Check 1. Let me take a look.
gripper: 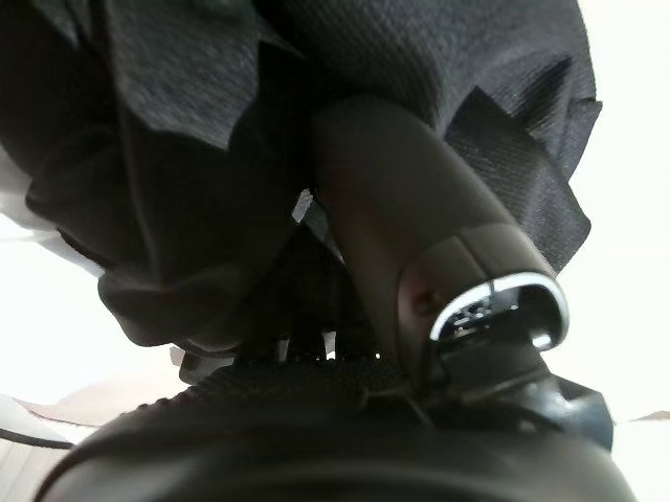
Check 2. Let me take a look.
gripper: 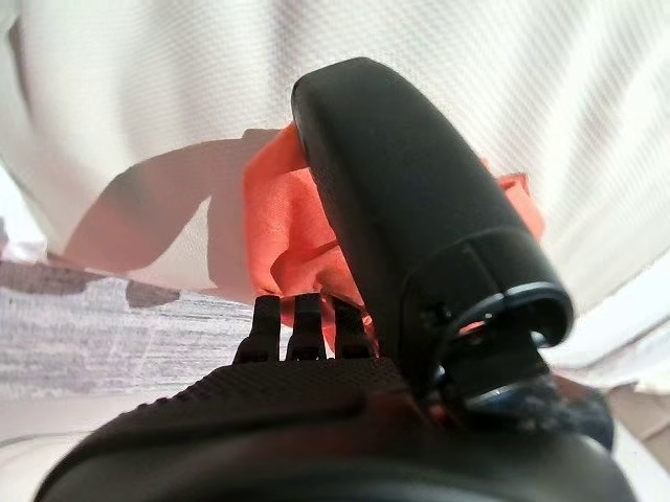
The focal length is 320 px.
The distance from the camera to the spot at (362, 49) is six inches.
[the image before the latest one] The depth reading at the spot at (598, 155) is six inches.
